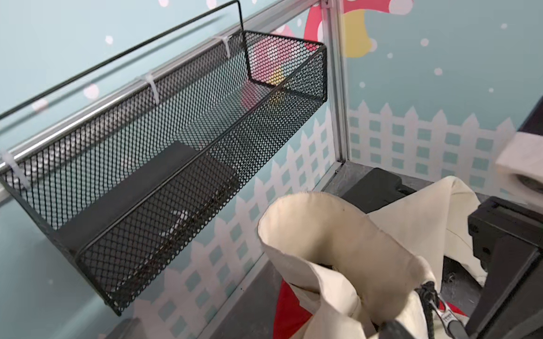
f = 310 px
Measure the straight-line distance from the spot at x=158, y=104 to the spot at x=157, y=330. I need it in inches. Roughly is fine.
Around 14 inches.

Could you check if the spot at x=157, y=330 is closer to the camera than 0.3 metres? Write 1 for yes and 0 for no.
0

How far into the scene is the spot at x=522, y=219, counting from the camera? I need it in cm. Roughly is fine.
Around 21 centimetres.

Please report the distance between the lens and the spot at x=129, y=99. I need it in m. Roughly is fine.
Around 0.36 metres.

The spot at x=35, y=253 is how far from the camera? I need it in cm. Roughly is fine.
Around 35 centimetres.

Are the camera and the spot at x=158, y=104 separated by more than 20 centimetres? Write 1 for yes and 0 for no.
1

